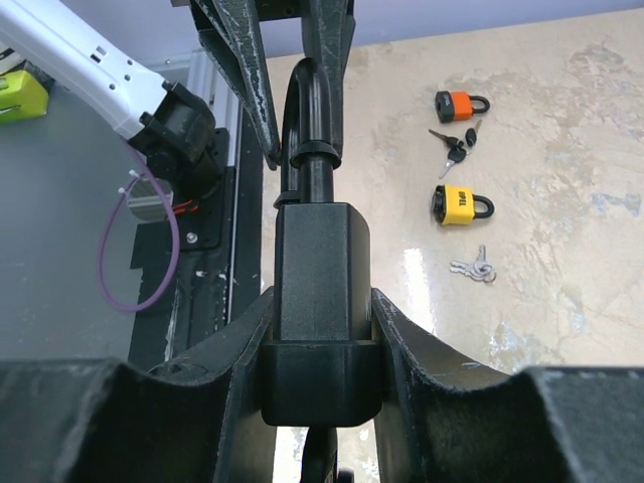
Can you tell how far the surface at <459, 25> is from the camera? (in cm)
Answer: 65.3 cm
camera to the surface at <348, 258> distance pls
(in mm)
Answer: 91 mm
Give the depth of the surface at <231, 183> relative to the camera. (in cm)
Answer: 54.2 cm
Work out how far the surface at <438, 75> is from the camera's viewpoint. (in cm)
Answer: 60.1 cm
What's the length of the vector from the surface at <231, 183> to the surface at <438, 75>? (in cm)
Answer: 35.1 cm
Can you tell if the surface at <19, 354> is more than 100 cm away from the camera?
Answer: no
